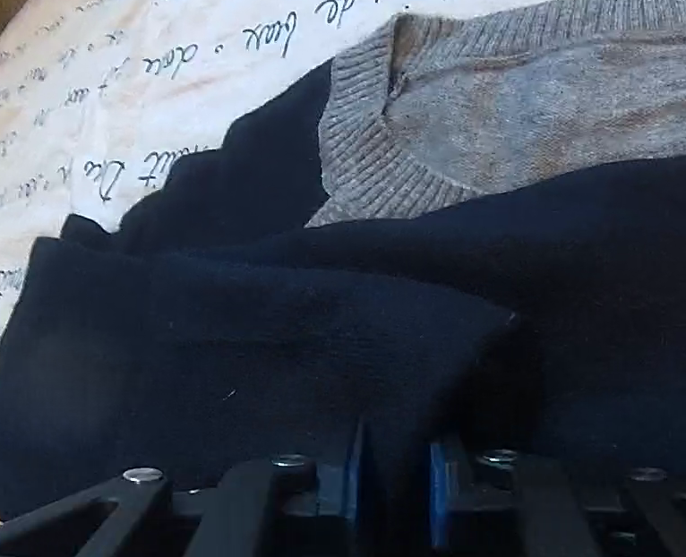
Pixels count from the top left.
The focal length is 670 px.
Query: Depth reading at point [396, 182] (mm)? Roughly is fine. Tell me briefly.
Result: Close to 206 millimeters.
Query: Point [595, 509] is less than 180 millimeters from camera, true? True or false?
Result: True
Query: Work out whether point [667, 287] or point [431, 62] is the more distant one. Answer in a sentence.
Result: That's point [431, 62].
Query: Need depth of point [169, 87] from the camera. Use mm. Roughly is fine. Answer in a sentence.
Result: I'd estimate 336 millimeters.
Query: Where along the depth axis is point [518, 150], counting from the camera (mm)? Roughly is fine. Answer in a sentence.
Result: I'd say 183 millimeters.
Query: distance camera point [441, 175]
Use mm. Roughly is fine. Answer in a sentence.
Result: I'd say 196 millimeters.
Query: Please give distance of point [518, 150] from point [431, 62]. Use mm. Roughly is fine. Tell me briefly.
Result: About 55 millimeters apart.
